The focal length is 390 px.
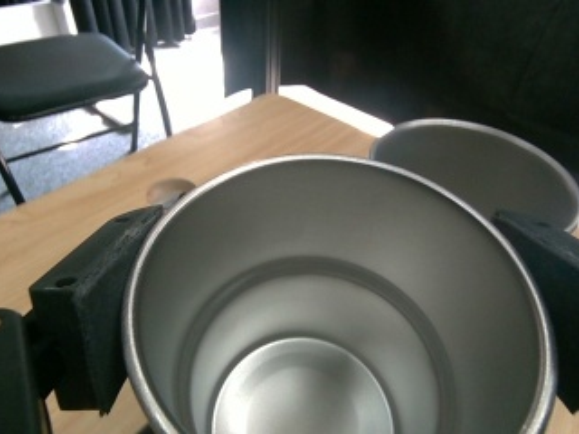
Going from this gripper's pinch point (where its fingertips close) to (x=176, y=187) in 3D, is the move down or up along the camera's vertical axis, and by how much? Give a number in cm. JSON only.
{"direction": "up", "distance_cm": 3.6}

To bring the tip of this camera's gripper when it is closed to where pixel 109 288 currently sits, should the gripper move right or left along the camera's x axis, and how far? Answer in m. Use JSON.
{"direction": "left", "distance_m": 0.043}

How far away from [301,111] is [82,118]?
1.322m

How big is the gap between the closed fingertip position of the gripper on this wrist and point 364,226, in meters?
0.019

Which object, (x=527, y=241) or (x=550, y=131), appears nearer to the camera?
(x=527, y=241)

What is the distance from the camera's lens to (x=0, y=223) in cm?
33.4

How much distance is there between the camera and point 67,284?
67mm

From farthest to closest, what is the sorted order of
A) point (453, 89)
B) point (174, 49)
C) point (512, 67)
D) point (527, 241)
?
point (174, 49) → point (453, 89) → point (512, 67) → point (527, 241)

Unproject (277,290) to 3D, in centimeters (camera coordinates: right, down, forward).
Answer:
(-0.3, 2.1, 11.0)

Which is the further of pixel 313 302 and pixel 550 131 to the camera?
pixel 550 131

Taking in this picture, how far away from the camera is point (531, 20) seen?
102.4cm

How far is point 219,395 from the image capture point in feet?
0.347

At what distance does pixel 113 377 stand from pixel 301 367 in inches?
2.28

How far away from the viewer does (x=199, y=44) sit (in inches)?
87.04

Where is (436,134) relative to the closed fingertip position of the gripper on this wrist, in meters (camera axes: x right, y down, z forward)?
(0.064, -0.047, 0.083)

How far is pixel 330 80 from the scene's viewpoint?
1.525m

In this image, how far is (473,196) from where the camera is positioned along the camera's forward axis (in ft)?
0.667

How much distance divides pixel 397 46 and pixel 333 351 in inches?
53.84

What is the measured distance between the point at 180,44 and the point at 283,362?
2390 mm

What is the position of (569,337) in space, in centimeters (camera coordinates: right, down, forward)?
(5.3, 2.3, 7.4)

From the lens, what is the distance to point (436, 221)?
0.283ft

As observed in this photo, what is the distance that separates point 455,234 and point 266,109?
1.528 feet

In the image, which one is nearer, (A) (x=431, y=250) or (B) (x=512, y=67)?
(A) (x=431, y=250)

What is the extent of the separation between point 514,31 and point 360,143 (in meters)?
0.889

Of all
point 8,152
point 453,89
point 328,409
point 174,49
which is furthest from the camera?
point 174,49

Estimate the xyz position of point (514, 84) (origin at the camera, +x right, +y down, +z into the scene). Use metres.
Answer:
(0.647, -0.382, 1.122)

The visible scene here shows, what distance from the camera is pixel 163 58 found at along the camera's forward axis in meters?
2.020
